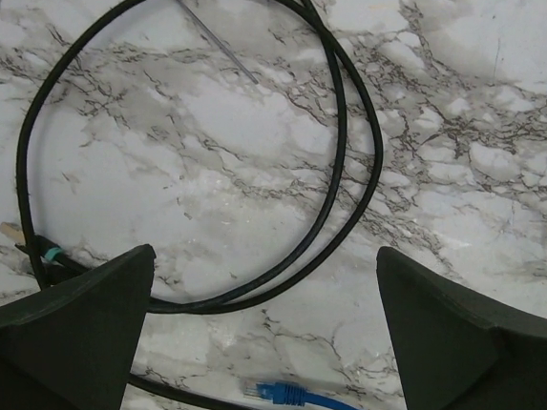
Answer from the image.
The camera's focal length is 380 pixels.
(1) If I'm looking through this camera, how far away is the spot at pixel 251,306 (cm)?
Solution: 26.3 centimeters
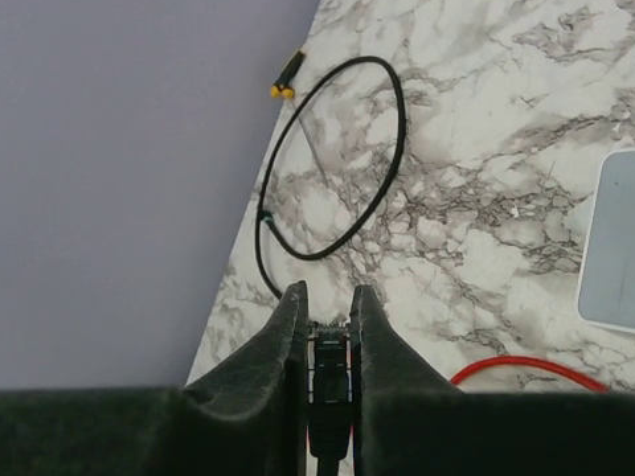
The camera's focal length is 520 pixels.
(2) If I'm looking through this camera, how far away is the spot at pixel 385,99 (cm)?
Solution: 53.8 centimeters
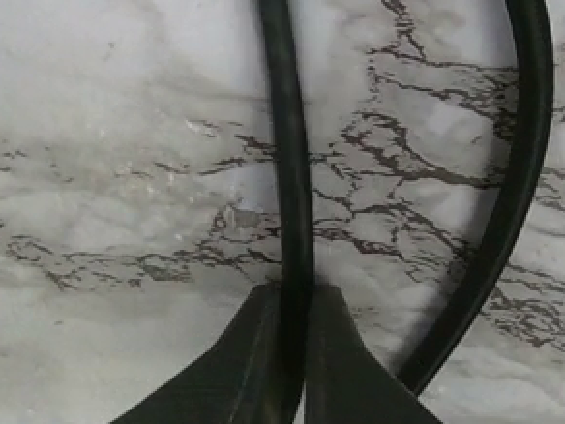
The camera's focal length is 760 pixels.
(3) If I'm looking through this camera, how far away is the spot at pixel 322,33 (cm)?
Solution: 13.1 centimeters
